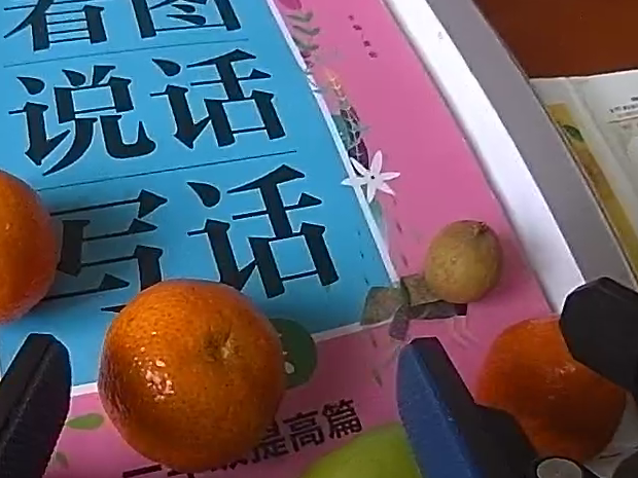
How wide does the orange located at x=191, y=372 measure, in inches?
1.5 in
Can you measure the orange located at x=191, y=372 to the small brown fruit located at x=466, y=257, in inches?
3.4 in
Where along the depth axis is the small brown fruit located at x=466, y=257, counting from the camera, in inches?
6.5 in
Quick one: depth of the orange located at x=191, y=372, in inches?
4.8 in
